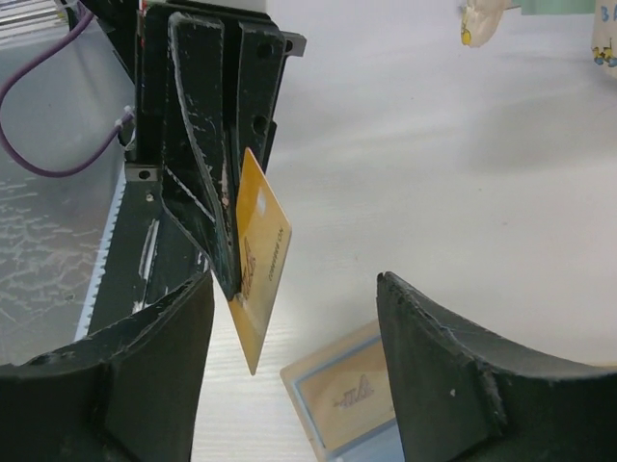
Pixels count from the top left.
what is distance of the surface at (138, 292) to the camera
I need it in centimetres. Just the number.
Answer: 40.4
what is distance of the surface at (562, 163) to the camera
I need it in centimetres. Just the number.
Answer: 40.8
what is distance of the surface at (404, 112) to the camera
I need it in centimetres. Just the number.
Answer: 47.8
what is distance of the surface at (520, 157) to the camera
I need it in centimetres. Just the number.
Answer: 42.0
